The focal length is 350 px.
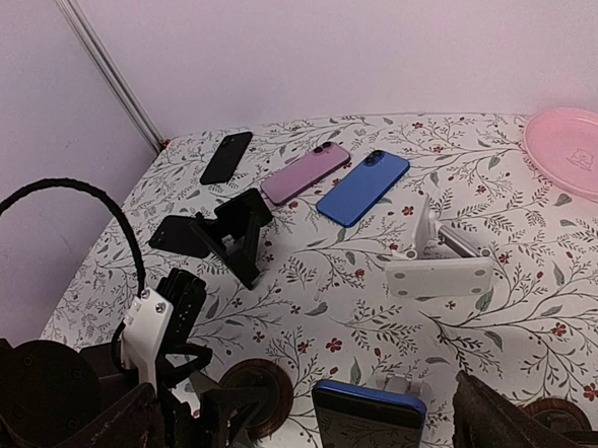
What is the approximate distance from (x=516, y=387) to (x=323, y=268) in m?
0.264

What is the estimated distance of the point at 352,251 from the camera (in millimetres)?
429

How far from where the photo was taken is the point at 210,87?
2.243 feet

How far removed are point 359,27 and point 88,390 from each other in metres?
0.566

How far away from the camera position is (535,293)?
30.7 cm

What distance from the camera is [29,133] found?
1.817 ft

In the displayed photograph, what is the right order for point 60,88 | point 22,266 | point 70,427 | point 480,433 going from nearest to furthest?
point 480,433 < point 70,427 < point 22,266 < point 60,88

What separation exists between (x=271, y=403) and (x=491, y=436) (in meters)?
0.296

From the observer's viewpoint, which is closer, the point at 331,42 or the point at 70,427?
the point at 70,427

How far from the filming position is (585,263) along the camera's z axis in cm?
30.1

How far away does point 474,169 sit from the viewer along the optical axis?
44.6 centimetres

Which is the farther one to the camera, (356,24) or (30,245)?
(30,245)

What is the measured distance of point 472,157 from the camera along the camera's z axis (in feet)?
1.518

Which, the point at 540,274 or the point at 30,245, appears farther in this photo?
the point at 30,245

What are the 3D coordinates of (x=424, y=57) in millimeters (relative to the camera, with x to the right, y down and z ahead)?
(202, -269, 488)

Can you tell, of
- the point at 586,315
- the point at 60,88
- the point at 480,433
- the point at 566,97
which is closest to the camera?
the point at 480,433

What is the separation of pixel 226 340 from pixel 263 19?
512 mm

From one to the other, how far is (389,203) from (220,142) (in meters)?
0.414

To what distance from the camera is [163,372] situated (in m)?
0.230

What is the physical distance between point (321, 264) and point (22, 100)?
67.9 cm

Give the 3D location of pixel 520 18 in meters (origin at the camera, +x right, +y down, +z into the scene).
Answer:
(0.322, -0.301, 0.371)

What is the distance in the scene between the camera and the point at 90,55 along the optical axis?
2.140 feet

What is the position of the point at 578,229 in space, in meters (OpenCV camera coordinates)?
(0.342, 0.006, 0.328)
